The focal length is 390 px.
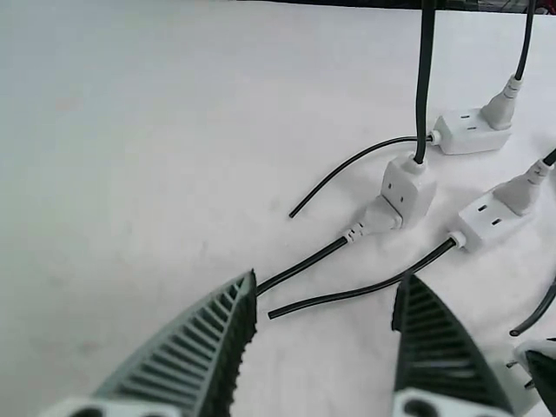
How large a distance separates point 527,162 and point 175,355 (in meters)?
0.258

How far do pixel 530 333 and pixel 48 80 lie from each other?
1.123 ft

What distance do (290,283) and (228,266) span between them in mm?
36

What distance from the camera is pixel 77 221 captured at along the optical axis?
0.775 feet

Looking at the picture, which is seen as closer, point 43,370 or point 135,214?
point 43,370

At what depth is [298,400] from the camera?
194mm

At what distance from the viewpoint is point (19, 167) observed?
252mm

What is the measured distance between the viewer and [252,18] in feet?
1.020

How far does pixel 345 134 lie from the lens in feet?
0.863

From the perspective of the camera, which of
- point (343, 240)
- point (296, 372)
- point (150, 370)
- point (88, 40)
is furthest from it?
point (88, 40)

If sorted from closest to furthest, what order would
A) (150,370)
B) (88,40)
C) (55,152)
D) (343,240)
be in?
(150,370) → (343,240) → (55,152) → (88,40)

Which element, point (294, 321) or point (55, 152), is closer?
point (294, 321)

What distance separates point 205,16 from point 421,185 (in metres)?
0.215

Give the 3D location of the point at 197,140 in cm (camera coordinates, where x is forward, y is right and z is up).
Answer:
(26.1, -4.7, 4.2)

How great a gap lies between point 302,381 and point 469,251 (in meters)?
0.120

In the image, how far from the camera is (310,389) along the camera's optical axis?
0.644 ft

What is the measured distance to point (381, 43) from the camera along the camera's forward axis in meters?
0.298

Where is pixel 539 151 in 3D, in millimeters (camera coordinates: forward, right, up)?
(258, 176, 34)

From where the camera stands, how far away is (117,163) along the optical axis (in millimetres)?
254

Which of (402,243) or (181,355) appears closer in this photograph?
(181,355)

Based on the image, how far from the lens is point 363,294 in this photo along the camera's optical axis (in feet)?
0.709

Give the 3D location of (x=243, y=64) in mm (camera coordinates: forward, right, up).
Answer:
(289, -19, 102)

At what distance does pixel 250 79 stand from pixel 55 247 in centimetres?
16.8
